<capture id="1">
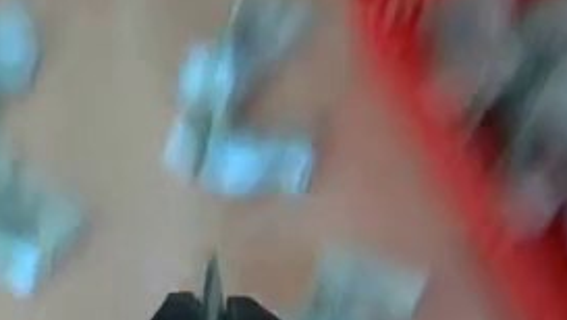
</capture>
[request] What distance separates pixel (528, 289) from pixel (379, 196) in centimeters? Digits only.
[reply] 6.4
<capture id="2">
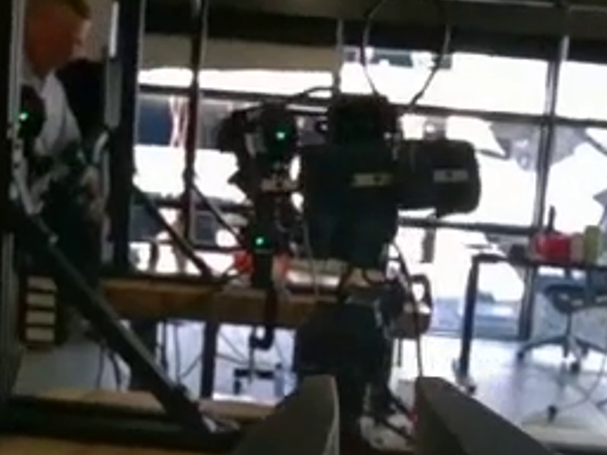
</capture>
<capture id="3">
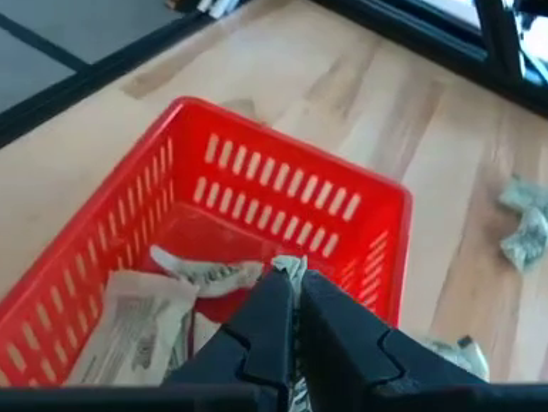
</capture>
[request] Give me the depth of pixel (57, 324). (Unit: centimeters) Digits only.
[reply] 15.1
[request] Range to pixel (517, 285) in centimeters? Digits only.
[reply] 26.7
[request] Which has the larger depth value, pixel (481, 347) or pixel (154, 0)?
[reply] pixel (154, 0)
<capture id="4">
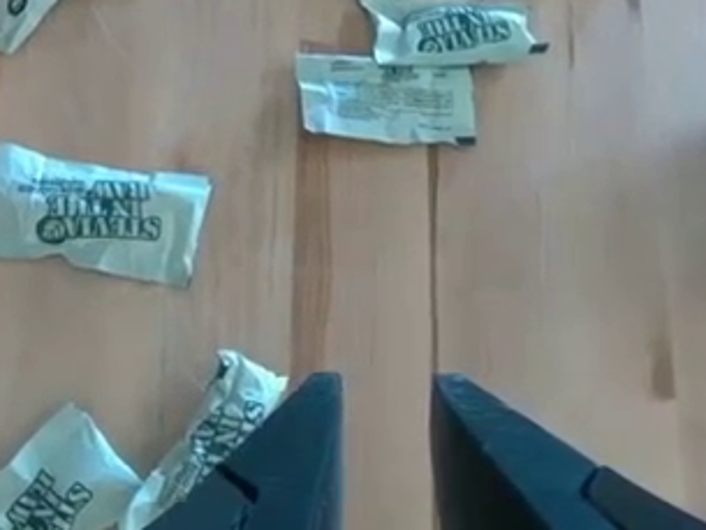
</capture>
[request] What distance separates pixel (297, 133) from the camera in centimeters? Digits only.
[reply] 23.5
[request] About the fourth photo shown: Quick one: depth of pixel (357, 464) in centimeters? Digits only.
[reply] 21.5
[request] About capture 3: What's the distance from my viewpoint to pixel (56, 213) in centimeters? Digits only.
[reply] 21.5
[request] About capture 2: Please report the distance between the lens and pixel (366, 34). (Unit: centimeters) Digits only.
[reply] 439.5
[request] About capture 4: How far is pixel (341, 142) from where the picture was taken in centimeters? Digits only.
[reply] 23.9
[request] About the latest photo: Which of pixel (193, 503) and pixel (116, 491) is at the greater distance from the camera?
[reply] pixel (116, 491)
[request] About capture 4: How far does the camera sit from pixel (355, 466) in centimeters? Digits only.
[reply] 21.5
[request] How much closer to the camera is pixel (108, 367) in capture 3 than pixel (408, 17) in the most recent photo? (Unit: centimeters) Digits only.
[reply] 8.5
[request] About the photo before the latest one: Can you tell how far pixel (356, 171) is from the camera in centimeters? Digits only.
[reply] 20.5
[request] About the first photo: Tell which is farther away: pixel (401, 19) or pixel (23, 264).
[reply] pixel (401, 19)
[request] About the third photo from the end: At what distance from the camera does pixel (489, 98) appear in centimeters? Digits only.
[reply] 438.3
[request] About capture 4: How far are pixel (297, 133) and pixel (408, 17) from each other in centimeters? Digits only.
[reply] 5.6
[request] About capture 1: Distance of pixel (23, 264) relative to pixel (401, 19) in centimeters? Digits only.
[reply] 15.5
